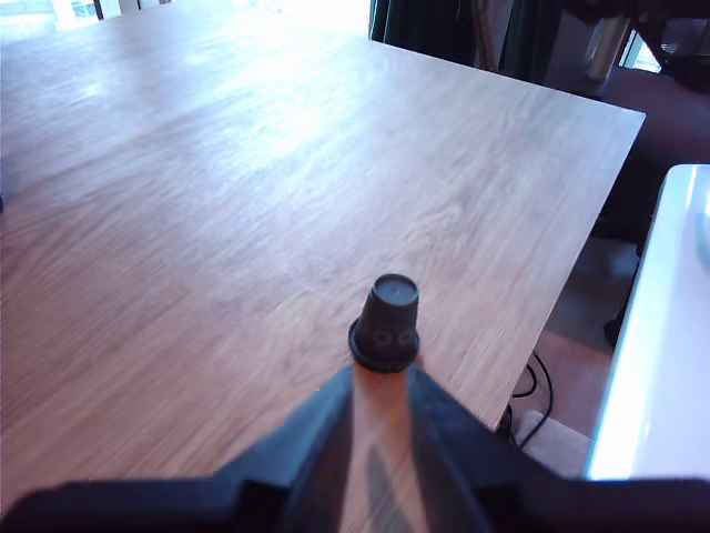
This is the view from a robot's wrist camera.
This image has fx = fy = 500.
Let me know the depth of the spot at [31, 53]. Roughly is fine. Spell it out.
fifty-three centimetres

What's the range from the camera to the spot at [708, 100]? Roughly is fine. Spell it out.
one hundred nine centimetres

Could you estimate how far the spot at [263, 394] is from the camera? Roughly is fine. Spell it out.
twenty-three centimetres

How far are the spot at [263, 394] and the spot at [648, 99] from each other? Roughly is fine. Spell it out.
one hundred twenty-one centimetres

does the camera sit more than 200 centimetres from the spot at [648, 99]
no

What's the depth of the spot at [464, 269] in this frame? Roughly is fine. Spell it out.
thirty-one centimetres

